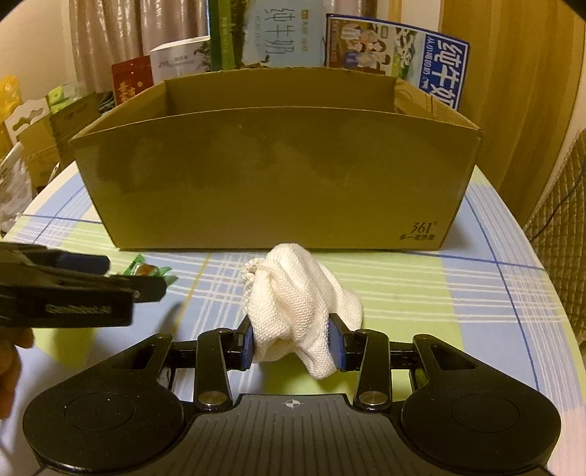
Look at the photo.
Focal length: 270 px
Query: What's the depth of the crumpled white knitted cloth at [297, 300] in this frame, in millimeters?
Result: 127
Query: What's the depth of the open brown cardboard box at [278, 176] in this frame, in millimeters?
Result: 191
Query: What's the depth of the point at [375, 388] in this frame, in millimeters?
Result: 62
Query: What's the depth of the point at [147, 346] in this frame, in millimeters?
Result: 78
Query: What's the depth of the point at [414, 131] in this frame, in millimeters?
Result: 162
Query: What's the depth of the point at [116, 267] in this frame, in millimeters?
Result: 234
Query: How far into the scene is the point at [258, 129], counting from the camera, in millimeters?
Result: 164
